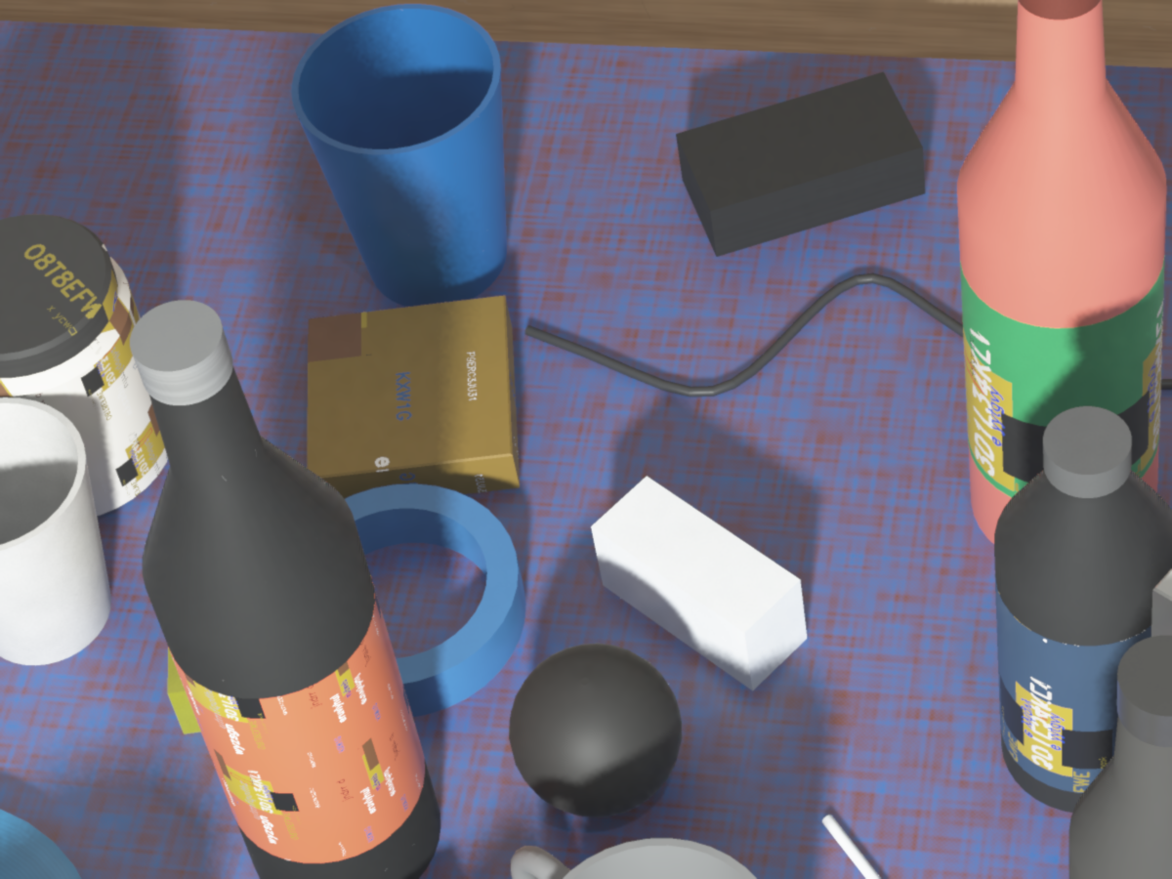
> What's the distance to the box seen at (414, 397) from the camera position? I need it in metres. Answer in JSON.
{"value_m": 1.35}
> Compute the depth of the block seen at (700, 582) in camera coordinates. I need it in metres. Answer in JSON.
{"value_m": 1.25}
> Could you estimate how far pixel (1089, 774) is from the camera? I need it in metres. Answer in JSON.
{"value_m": 1.18}
